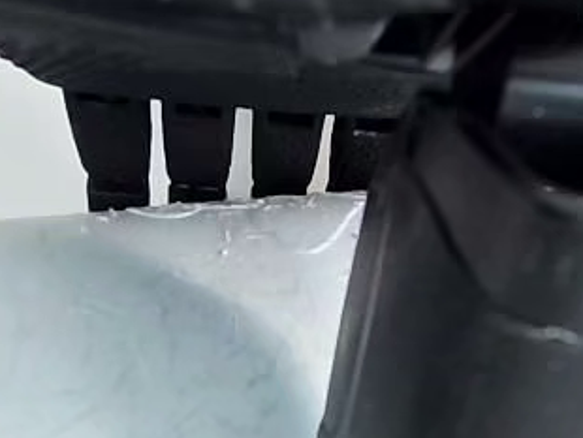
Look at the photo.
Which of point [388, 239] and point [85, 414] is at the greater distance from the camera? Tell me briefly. Point [85, 414] is farther.
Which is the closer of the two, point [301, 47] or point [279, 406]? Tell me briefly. Closer: point [301, 47]
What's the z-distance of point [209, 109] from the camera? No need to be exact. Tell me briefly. Roughly 113 mm.
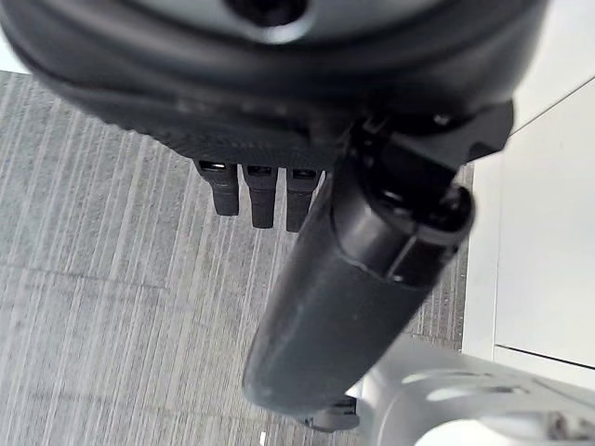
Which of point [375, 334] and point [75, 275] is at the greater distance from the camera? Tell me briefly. Point [75, 275] is farther.
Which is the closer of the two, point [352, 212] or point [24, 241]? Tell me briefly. Closer: point [352, 212]
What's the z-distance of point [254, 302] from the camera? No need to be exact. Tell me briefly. Roughly 528 mm.
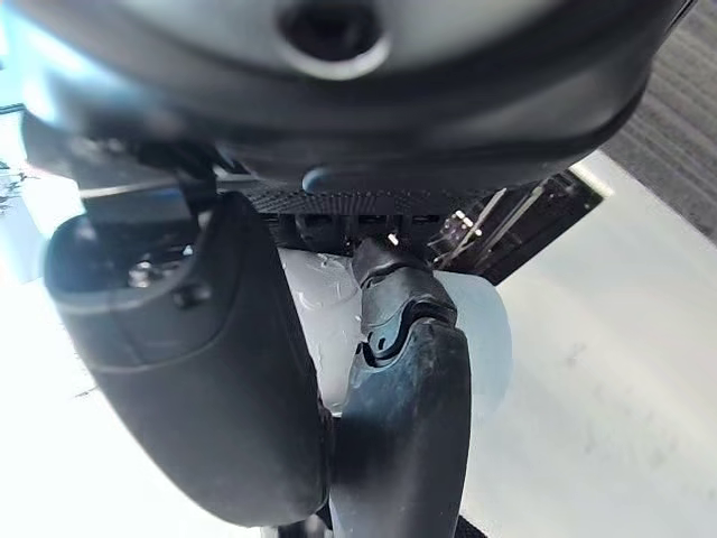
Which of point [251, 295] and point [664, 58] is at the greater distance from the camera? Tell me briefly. Point [664, 58] is farther.
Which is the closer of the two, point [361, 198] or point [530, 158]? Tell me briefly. Closer: point [530, 158]
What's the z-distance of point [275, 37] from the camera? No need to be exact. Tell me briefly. Roughly 38 mm.
